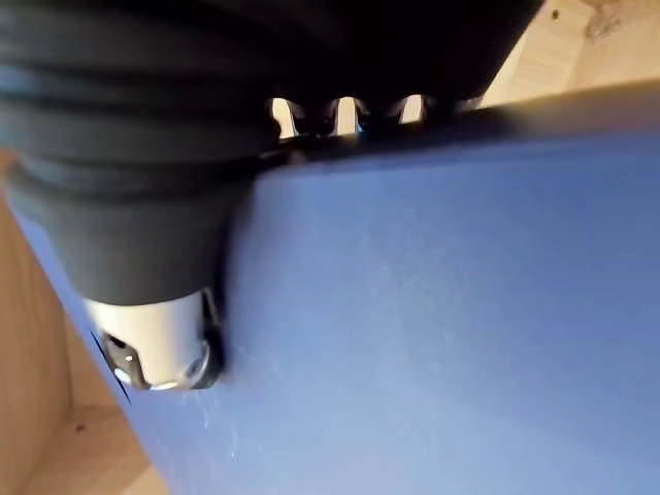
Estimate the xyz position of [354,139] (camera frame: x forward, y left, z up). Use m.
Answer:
(0.065, -0.007, 0.025)

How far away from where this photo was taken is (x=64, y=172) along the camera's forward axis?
2.43 inches

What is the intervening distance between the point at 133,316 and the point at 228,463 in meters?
0.106

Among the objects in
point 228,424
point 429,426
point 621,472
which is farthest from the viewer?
point 228,424

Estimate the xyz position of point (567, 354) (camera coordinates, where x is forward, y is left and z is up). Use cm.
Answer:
(4.7, -3.8, -1.4)

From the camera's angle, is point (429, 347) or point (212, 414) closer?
point (429, 347)

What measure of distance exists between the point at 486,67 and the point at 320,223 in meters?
0.051

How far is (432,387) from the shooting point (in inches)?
2.50

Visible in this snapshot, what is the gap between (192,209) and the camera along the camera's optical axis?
0.067 metres

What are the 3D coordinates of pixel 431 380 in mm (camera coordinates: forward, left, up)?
(63, -22, -24)

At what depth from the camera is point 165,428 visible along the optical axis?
18.6 centimetres

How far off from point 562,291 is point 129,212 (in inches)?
3.09

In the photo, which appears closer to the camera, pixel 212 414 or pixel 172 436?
pixel 212 414

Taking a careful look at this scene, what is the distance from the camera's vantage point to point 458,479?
6.8 centimetres

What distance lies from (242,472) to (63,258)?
0.122 m

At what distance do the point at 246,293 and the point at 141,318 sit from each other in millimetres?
28

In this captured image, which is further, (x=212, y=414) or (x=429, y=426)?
(x=212, y=414)

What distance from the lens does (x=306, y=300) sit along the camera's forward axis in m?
0.076

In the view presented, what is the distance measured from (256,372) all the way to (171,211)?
0.061m

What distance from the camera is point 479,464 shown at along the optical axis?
6.4cm

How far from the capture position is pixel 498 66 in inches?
2.80

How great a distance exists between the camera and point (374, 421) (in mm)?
76

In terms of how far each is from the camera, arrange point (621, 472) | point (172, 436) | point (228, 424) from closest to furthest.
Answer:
point (621, 472) → point (228, 424) → point (172, 436)
